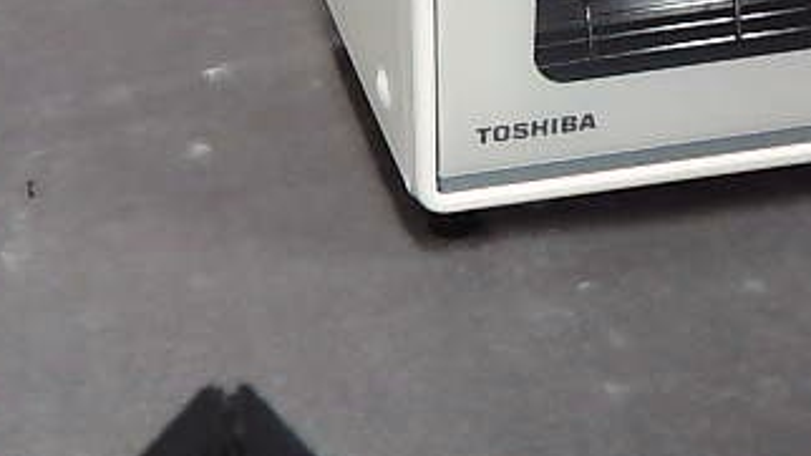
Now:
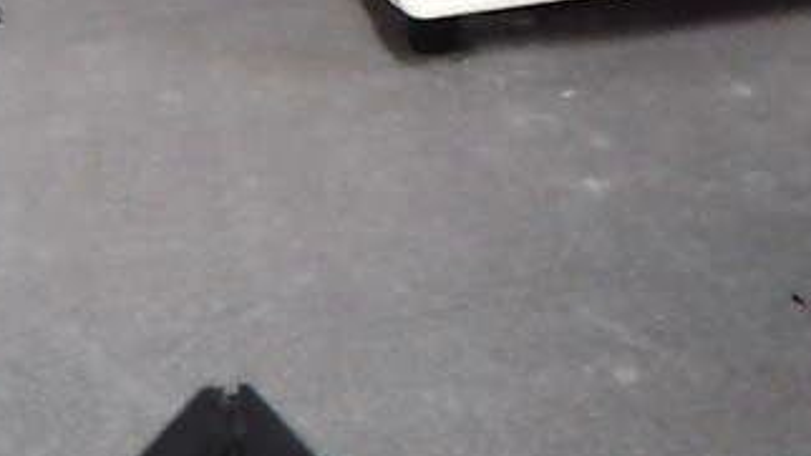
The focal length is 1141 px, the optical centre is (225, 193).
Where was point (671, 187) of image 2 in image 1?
[688, 393]
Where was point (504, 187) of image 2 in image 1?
[527, 390]
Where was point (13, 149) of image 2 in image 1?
[49, 340]
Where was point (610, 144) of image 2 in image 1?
[628, 343]
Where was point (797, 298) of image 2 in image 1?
out of view
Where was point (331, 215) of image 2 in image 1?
[358, 418]
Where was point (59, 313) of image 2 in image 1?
out of view
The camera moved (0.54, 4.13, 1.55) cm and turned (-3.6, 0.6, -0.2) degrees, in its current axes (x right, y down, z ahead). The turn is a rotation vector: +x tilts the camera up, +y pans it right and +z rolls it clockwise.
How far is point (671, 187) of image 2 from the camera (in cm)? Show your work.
Match in image 1: (688, 393)
Lens distortion: small
Corrected for the turn = (688, 393) rotated by (3.6, -0.6, 0.2) degrees = (669, 321)
Disparity in y = 321 − 187 = 134 px
Pixels from centre = 321 − 193 = 128 px
Depth = (focal length × move down − pixels from centre × move ahead) ÷ disparity = (1141 × 4.13 − 128 × 1.55) ÷ 134 = (4712.33 − 198.4) ÷ 134 = 4513.93 ÷ 134 = 33.7 cm
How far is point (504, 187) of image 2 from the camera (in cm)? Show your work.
Match in image 1: (527, 390)
Lens distortion: small
Corrected for the turn = (527, 390) rotated by (3.6, -0.6, 0.2) degrees = (511, 317)
Disparity in y = 317 − 187 = 130 px
Pixels from centre = 317 − 193 = 124 px
Depth = (focal length × move down − pixels from centre × move ahead) ÷ disparity = (1141 × 4.13 − 124 × 1.55) ÷ 130 = (4712.33 − 192.2) ÷ 130 = 4520.13 ÷ 130 = 34.8 cm
